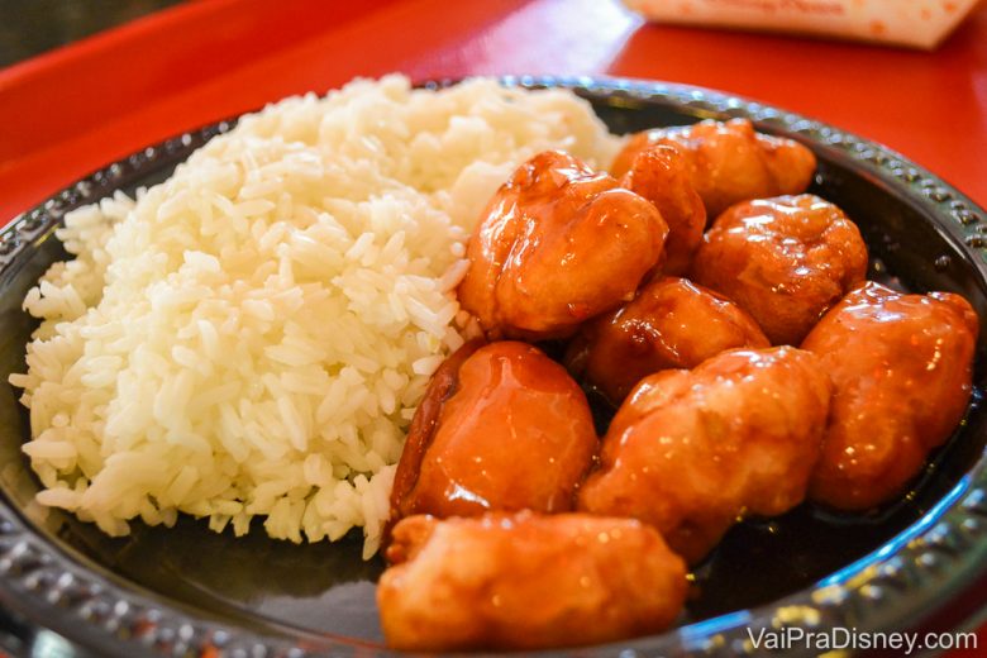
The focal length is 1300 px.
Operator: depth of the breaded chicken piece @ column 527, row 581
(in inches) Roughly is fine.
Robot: 8
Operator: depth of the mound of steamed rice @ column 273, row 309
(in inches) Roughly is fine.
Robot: 10
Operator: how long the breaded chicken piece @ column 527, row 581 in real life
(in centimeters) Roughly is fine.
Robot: 5
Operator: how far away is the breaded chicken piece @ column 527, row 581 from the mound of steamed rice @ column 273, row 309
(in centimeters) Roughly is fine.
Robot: 9
